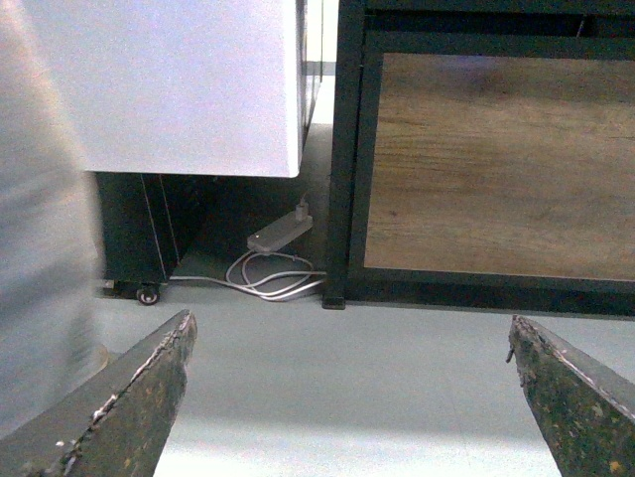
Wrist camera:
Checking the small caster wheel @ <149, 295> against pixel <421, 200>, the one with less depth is pixel <421, 200>.
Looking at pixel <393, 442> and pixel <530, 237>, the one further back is pixel <530, 237>.
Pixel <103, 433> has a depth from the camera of 2.5 inches.
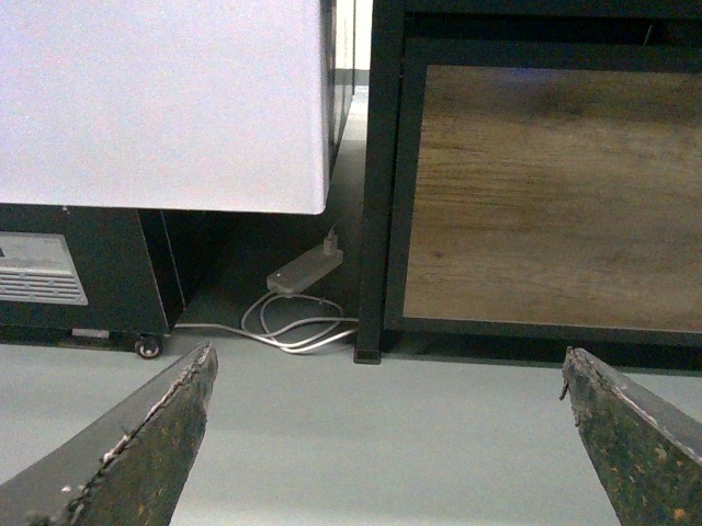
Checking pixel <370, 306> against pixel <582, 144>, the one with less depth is pixel <582, 144>.
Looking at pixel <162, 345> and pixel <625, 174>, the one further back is pixel <162, 345>.
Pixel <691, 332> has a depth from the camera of 30.7 inches.
